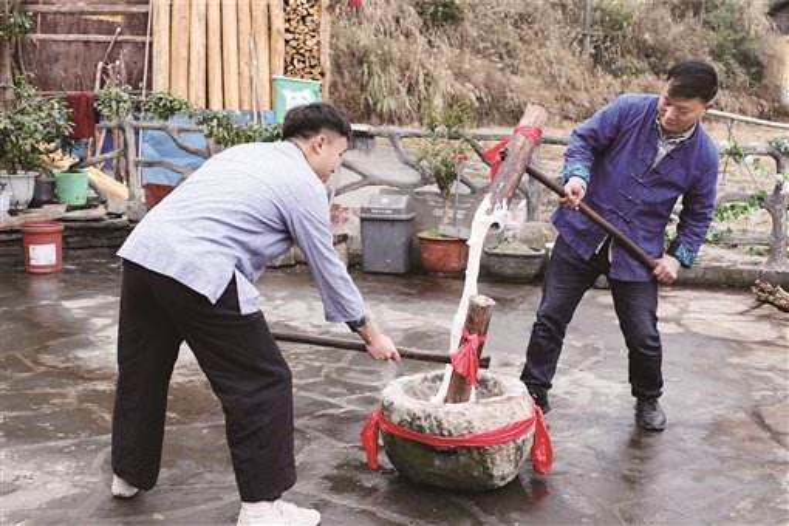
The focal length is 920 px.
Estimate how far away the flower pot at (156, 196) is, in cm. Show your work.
Endpoints: (146, 209), (175, 185)
Physical size ≈ 39.8 cm
Apparent size = √((175 − 146)² + (209 − 185)²) = 38 px
Distance = focal length × physical size / apparent size = 920 × 39.8 / 38 = 963.6 cm
